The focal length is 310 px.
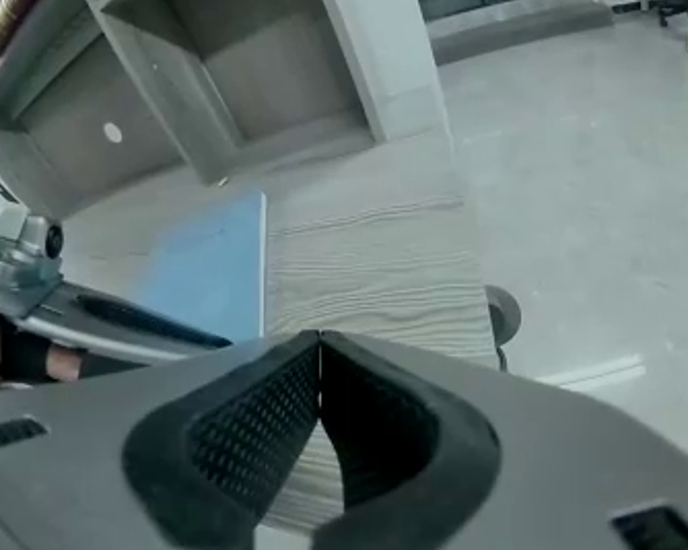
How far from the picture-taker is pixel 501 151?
4.466ft

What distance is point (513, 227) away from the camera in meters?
1.134

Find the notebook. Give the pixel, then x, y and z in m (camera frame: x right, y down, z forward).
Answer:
(213, 254), at (-0.124, -0.016, 0.285)

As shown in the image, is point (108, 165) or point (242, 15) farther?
point (108, 165)

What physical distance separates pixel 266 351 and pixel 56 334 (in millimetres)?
78

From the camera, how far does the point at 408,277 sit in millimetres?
195

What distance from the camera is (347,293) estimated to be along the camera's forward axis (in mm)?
205

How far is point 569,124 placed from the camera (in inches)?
50.39

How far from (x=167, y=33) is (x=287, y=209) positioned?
314 mm

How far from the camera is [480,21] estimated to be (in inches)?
74.86

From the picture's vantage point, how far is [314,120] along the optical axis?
1.354 feet

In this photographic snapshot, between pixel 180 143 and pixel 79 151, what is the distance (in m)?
0.464

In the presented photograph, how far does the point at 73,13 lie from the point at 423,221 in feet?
1.938

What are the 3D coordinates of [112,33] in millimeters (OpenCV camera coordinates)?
(-267, -253, 225)

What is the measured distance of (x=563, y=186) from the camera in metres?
1.128

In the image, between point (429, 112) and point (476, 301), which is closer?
point (476, 301)

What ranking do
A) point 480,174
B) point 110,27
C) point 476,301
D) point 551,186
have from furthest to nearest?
point 480,174, point 551,186, point 110,27, point 476,301

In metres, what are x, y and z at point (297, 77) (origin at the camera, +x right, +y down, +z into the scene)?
(-0.066, -0.276, 0.375)
